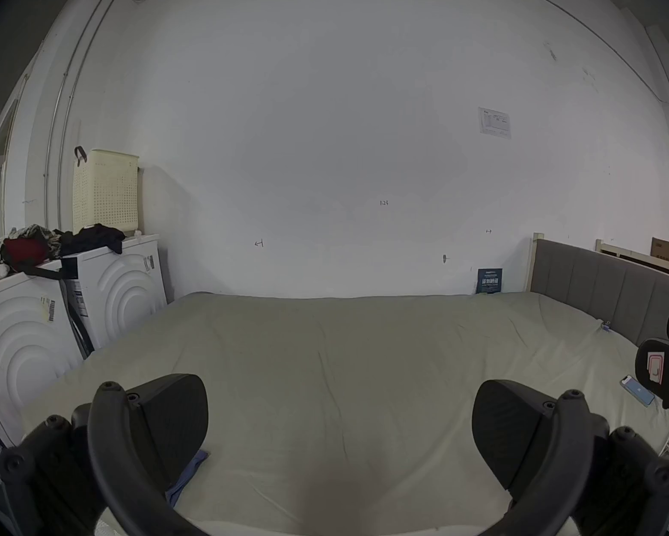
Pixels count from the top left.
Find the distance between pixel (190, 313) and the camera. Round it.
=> Approx. 0.93 m
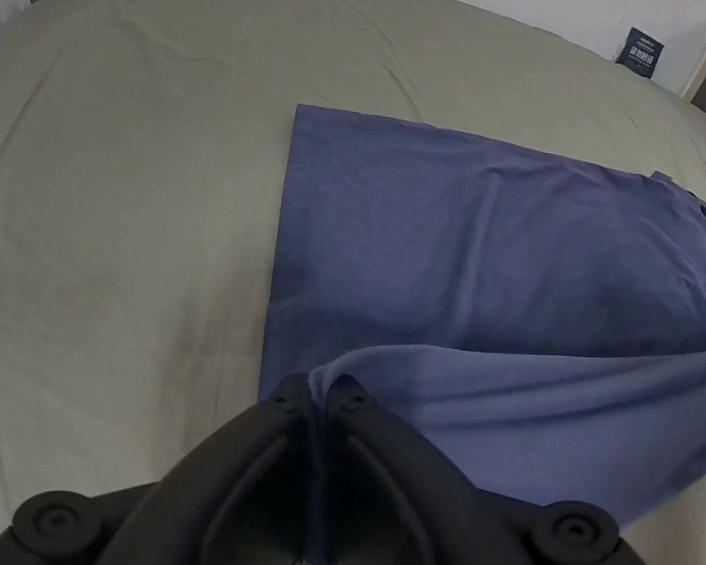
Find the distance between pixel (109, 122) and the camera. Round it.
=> Approx. 0.26 m
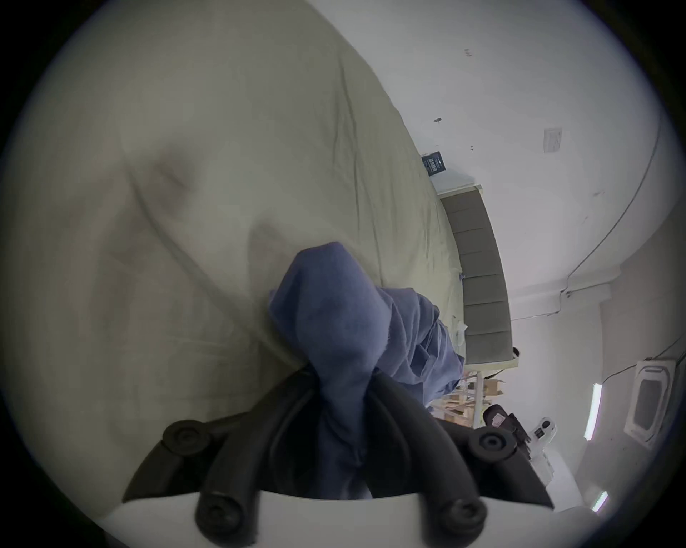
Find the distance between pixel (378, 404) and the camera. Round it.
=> Approx. 0.07 m
